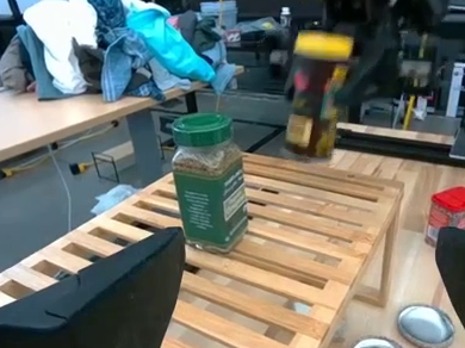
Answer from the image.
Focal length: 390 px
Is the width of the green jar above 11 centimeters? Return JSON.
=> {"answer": false}
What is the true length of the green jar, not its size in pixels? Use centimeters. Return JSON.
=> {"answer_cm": 11.0}
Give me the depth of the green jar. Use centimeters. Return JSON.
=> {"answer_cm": 28.2}
